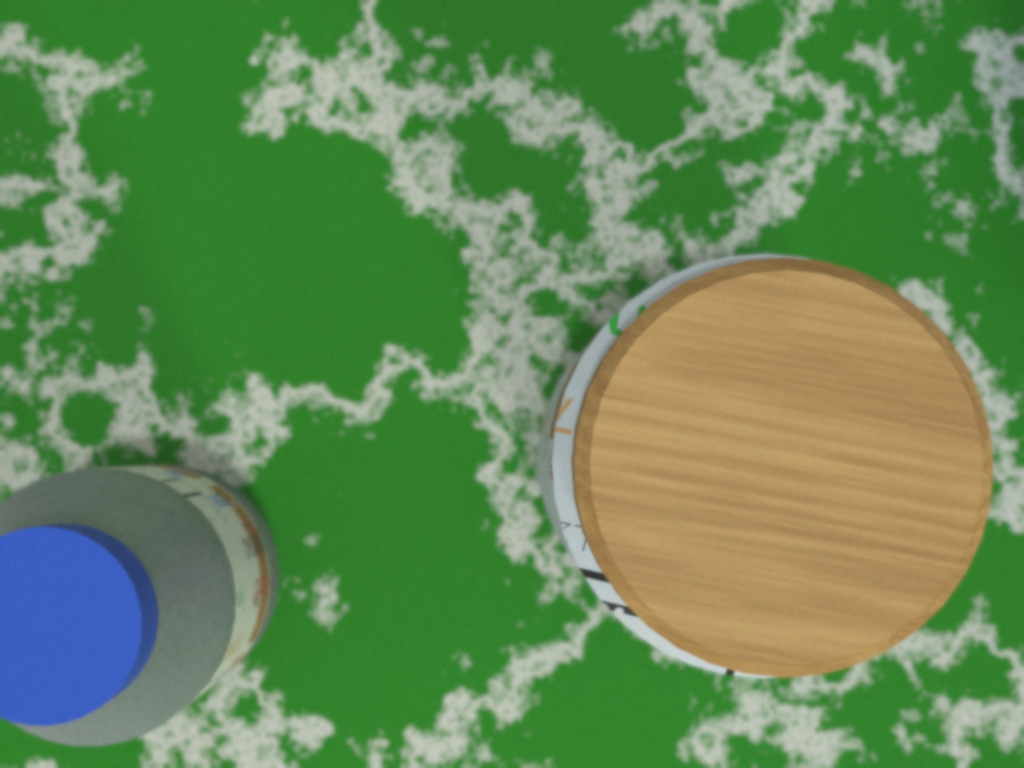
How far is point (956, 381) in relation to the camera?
0.239 metres

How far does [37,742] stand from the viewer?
0.363 m

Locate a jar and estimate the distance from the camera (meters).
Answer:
(769, 466), 0.238 meters

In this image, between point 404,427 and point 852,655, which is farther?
point 404,427

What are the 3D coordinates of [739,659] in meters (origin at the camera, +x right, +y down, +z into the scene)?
(0.031, 0.037, 0.237)

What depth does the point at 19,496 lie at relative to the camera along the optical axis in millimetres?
294

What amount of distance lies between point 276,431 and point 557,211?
0.245ft

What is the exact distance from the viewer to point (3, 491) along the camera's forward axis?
365 mm

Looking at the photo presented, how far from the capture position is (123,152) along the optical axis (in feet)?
1.207

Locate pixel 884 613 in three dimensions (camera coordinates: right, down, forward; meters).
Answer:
(0.050, 0.031, 0.237)

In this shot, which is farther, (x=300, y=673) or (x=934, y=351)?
(x=300, y=673)

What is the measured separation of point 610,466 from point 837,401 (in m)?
0.032

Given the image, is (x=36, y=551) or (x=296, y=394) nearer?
(x=36, y=551)

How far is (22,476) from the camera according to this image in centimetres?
36.5

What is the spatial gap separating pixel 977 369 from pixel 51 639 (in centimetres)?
20.0

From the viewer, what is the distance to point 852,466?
0.781 ft

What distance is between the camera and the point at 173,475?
0.326 m

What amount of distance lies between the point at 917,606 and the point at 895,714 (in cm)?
13.5
